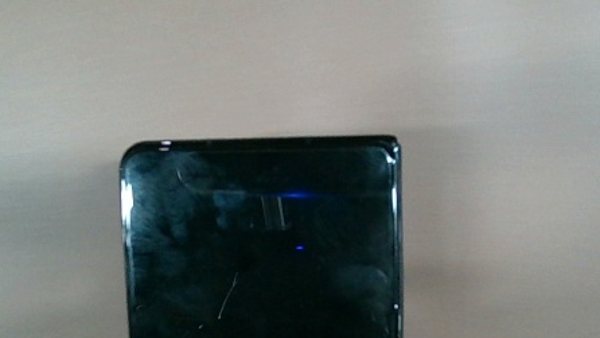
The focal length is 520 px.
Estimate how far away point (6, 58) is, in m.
0.163
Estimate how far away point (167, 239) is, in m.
0.131
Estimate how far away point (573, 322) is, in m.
0.182
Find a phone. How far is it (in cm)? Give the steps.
Position in the image: (264, 260)
Edges: (131, 336), (401, 331)
Span in pixels = sqrt((401 - 131)^2 + (336 - 331)^2) = 270 px
Real span ≈ 7.0 cm
Depth = focal length * real span / span in pixels = 520 * 7.0 / 270 = 13.5 cm
